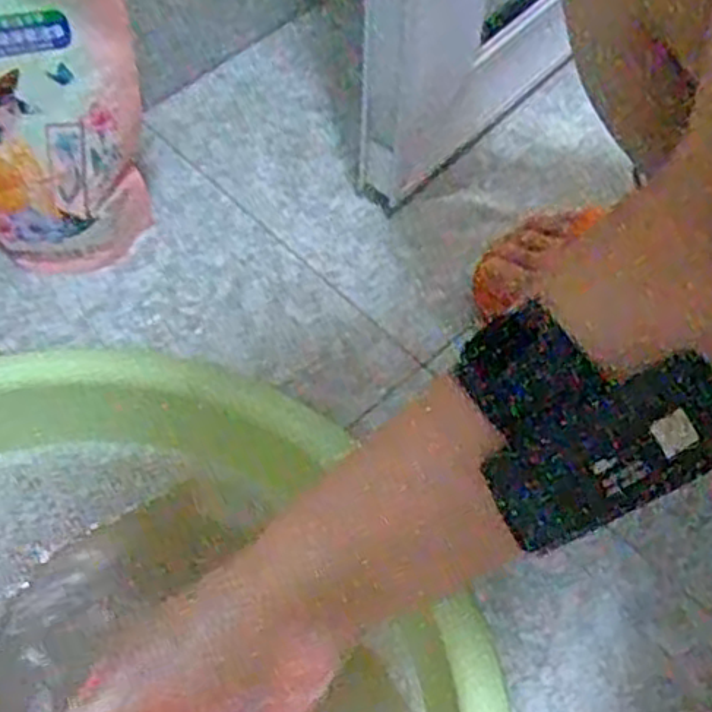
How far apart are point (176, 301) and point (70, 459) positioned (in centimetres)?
17.0

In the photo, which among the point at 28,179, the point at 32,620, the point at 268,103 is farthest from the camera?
the point at 268,103

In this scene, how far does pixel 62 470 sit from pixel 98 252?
7.77 inches

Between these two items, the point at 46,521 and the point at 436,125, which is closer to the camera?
the point at 46,521

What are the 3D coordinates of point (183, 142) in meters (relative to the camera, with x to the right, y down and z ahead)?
(-0.121, -0.147, 0.643)

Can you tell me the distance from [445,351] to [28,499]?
0.875 feet

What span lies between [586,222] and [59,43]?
323mm

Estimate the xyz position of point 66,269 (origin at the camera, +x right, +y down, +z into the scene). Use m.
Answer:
(-0.188, -0.055, 0.583)

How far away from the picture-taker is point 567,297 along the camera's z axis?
0.560m

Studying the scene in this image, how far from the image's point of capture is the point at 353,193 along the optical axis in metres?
0.625

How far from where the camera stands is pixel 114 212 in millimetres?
568

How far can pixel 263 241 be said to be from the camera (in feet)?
1.998

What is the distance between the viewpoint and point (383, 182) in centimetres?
60.7

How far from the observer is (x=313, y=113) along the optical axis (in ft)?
2.175

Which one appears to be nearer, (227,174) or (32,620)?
(32,620)

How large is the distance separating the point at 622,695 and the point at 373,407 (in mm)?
216

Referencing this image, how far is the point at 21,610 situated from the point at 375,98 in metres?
0.350

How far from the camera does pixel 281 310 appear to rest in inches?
22.87

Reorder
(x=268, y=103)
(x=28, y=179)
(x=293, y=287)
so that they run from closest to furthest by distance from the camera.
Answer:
(x=28, y=179), (x=293, y=287), (x=268, y=103)

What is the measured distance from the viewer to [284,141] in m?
0.654

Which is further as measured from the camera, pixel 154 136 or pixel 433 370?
pixel 154 136

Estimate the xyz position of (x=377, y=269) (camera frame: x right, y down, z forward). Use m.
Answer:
(0.014, -0.055, 0.597)

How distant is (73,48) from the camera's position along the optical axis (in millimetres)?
486
